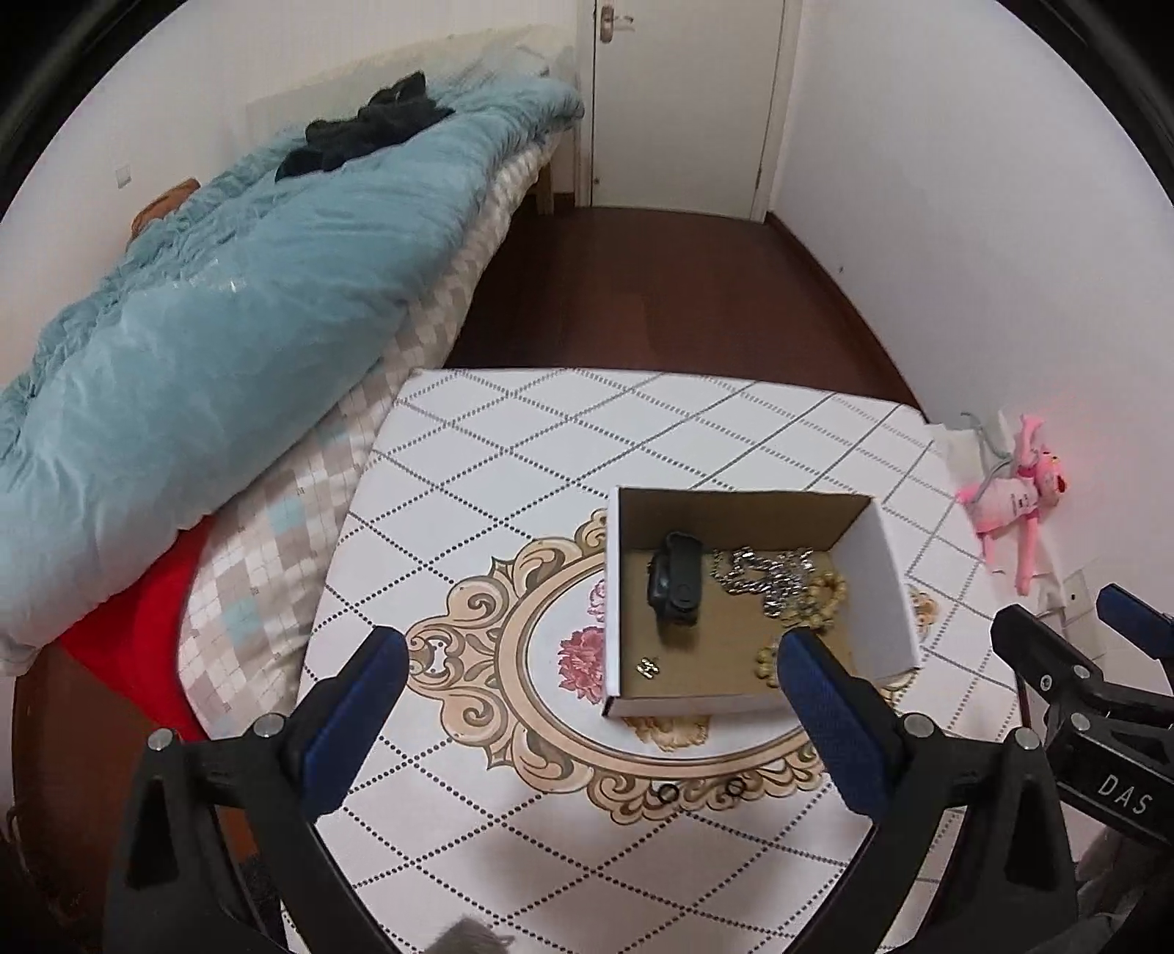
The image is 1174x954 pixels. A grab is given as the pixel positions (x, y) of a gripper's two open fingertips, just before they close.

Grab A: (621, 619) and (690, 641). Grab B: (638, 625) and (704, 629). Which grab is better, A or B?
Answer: B

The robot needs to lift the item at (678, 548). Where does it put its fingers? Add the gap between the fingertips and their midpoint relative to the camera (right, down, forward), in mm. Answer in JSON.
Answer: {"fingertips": [[634, 583], [708, 594]], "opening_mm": 47, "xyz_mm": [49, 55, 269]}

